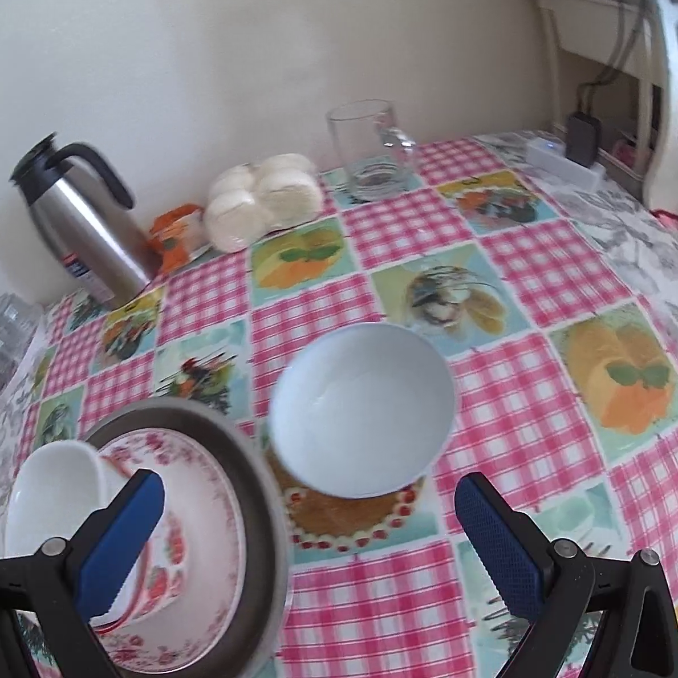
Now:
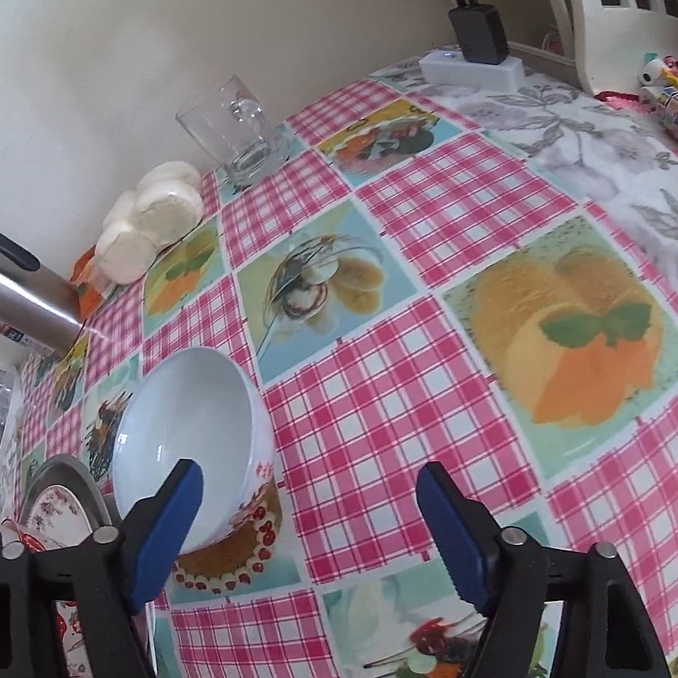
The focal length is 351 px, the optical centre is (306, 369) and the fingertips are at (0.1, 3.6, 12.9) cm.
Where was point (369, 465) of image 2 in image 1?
[498, 442]
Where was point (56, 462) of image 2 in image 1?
[155, 405]
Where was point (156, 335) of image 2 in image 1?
[270, 307]
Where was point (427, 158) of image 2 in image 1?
[533, 230]
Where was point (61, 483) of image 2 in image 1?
[168, 427]
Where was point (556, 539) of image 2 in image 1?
[614, 501]
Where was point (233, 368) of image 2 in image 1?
[429, 349]
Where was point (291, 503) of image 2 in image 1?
[433, 468]
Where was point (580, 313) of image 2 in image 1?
[629, 365]
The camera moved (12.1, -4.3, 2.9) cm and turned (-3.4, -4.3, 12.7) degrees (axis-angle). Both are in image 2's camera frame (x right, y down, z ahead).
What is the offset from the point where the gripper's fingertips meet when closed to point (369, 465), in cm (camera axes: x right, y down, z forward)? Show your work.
In image 1: (498, 442)
Lens distortion: too large to triangulate
Estimated depth ≈ 17.2 cm
Right of the camera ≈ 3.2 cm
Down from the camera ≈ 4.9 cm
From the fingertips = (right, down, depth) - fingertips = (3.2, 4.9, 17.2) - (0.1, 3.6, 12.9) = (3.1, 1.3, 4.3) cm
Between the fingers? no
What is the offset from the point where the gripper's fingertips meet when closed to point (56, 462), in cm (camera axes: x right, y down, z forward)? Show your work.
In image 1: (155, 405)
Lens distortion: too large to triangulate
Estimated depth ≈ 23.1 cm
Right of the camera ≈ -20.9 cm
Down from the camera ≈ 7.7 cm
From the fingertips = (right, down, depth) - fingertips = (-20.9, 7.7, 23.1) - (0.1, 3.6, 12.9) = (-21.0, 4.1, 10.2) cm
Between the fingers? no
